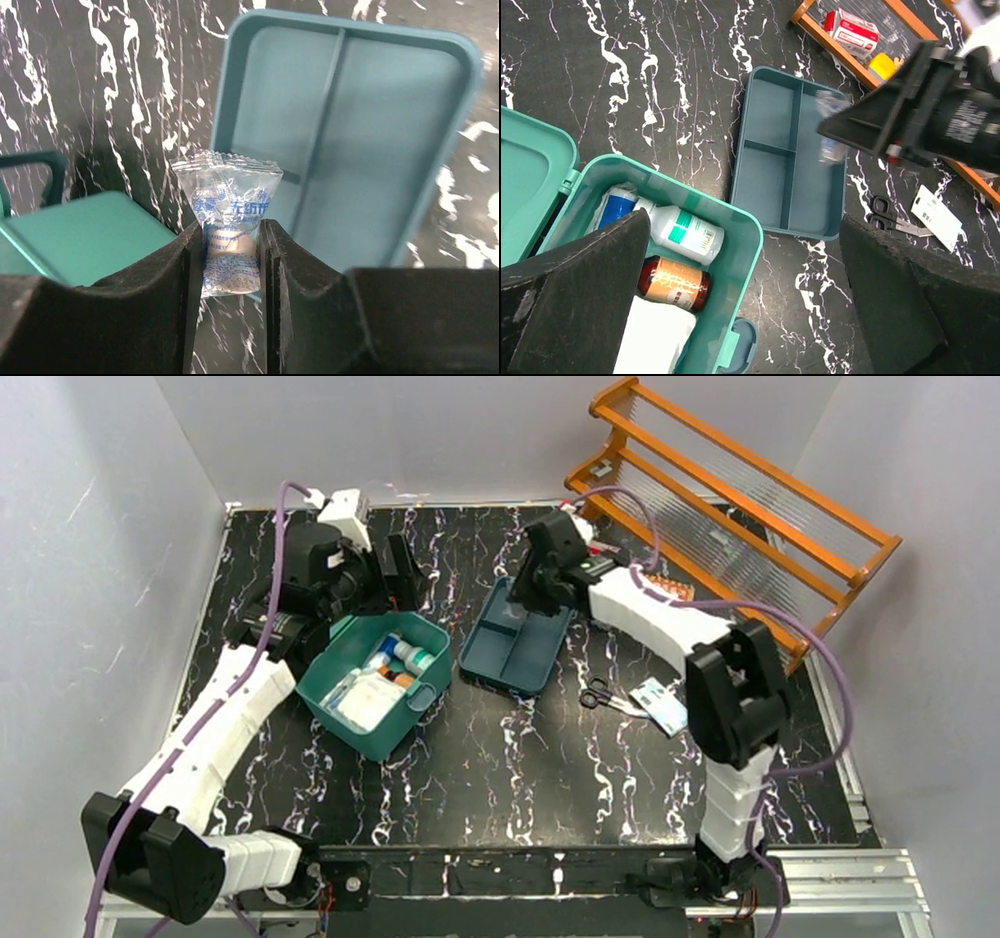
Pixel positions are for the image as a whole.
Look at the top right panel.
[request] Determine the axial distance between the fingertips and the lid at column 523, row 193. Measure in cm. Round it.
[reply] 7 cm.
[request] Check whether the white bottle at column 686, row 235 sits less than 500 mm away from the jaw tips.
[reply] Yes.
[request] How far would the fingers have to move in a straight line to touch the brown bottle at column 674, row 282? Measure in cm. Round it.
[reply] 21 cm.
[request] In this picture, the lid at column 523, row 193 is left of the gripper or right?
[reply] Left.
